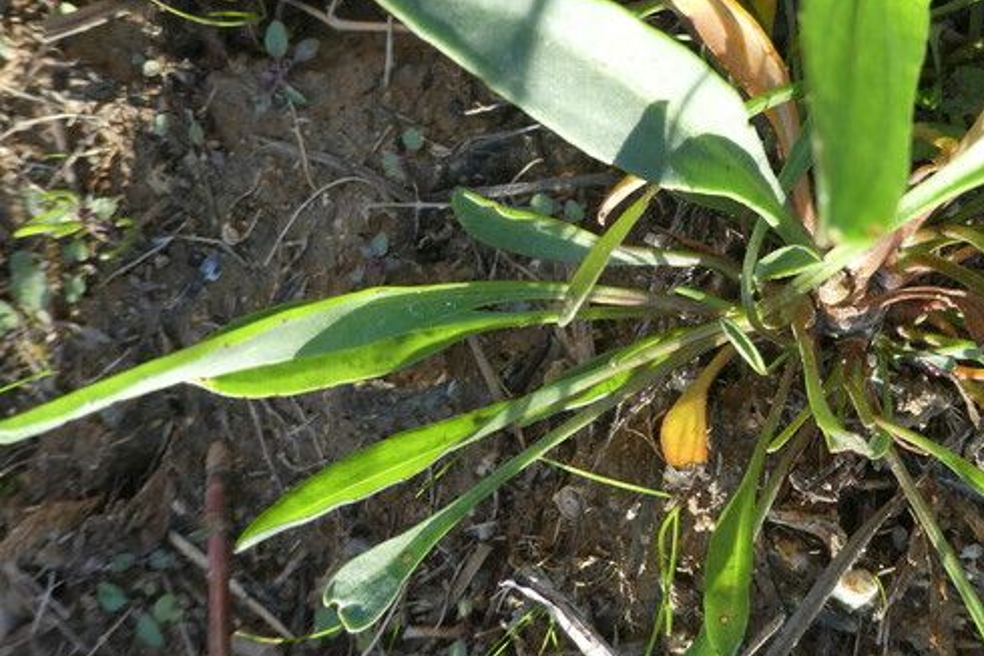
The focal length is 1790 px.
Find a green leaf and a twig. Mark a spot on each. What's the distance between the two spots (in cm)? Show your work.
Green leaf: at (454, 438), depth ≈ 31.0 cm
Twig: at (575, 630), depth ≈ 32.5 cm
Difference in the image plane ≈ 4.3 cm
Depth difference = 32.5 − 31.0 = 1.5 cm
Distance = √(difference in the image plane² + depth difference²) = √(4.3² + 1.5²) = 4.6 cm
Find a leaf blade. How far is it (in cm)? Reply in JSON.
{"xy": [569, 53], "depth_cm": 27.3}
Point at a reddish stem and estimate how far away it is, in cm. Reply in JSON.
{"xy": [217, 590], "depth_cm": 34.4}
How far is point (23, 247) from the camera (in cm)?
35.8
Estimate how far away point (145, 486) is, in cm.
35.7
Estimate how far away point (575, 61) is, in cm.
27.4
